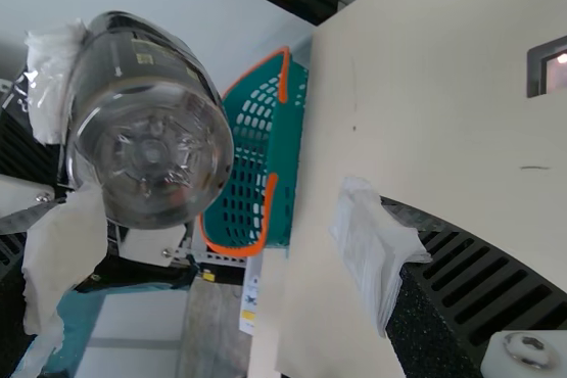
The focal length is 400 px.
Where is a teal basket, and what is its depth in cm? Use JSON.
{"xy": [247, 220], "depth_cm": 90.6}
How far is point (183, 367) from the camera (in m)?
2.698
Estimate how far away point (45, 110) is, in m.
0.195
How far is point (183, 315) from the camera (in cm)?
271.9
